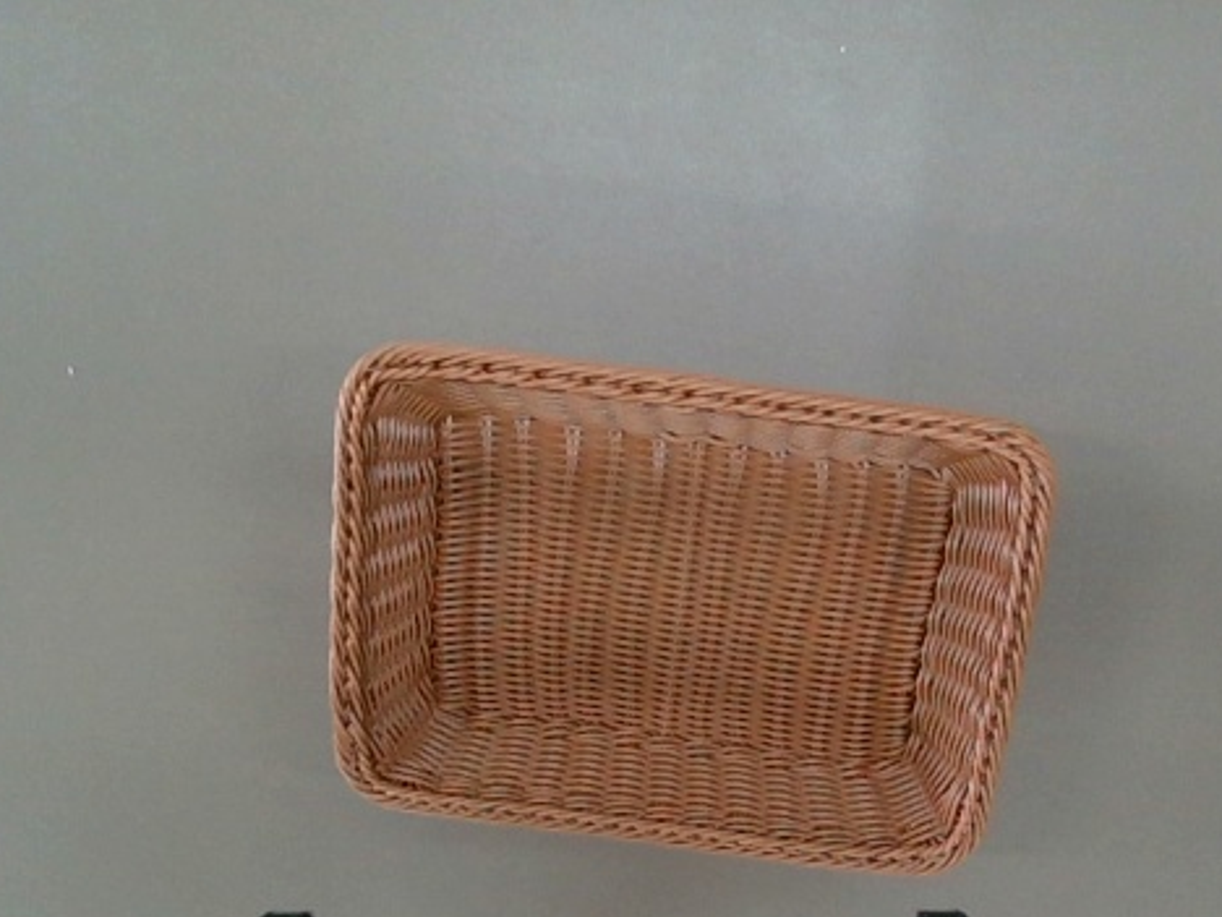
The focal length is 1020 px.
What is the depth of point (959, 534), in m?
0.53
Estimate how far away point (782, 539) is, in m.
0.54
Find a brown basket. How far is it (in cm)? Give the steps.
Pixel: (674, 385)
Edge pixels: (332, 565), (1024, 656)
Size in pixels = sqrt((1024 - 332)**2 + (656 - 565)**2) = 698 px
Real size ~ 34.3 cm
Depth = focal length * real size / size in pixels = 1020 * 34.3 / 698 = 50.1 cm
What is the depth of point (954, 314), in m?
0.52
